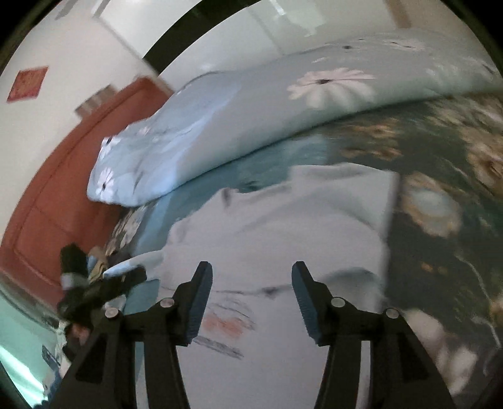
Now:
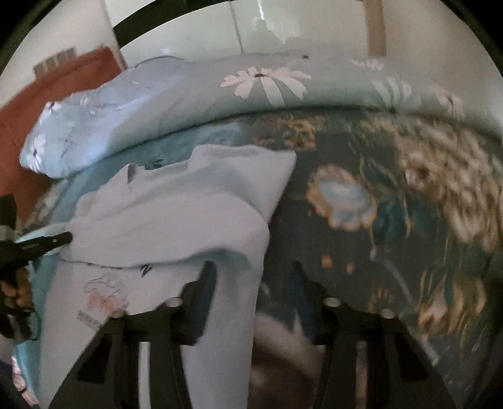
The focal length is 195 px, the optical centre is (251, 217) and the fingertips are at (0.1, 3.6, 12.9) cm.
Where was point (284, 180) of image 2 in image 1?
[391, 197]
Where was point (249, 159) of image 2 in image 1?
[354, 179]
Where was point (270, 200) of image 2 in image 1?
[382, 218]
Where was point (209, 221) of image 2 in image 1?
[328, 241]
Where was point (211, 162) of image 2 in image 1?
[316, 183]
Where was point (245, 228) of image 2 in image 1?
[366, 247]
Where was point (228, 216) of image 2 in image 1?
[345, 235]
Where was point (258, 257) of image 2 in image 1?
[381, 273]
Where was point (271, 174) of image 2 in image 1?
[379, 193]
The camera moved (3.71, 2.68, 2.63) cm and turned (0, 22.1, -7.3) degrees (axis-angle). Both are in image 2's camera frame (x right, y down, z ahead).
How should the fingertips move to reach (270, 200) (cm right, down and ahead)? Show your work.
In image 1: (382, 218)
Lens distortion: too large to triangulate
Depth ≈ 17.3 cm
Right of the camera = (x − centre x) × depth / focal length = (270 − 251) × 17.3 / 195 = 1.7 cm
Down from the camera = (y − centre y) × depth / focal length = (200 − 217) × 17.3 / 195 = -1.5 cm
From the fingertips = (right, down, depth) − fingertips = (1.7, -1.5, 17.3) − (0.1, 3.6, 12.9) = (1.6, -5.1, 4.4) cm
Would closing now pinch that exact spot? no
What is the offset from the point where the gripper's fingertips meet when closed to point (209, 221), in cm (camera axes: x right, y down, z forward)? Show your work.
In image 1: (328, 241)
Lens distortion: too large to triangulate
Depth ≈ 17.5 cm
Right of the camera = (x − centre x) × depth / focal length = (209 − 251) × 17.5 / 195 = -3.8 cm
Down from the camera = (y − centre y) × depth / focal length = (221 − 217) × 17.5 / 195 = 0.4 cm
From the fingertips = (right, down, depth) − fingertips = (-3.8, 0.4, 17.5) − (0.1, 3.6, 12.9) = (-3.9, -3.2, 4.6) cm
Would closing now pinch that exact spot? no
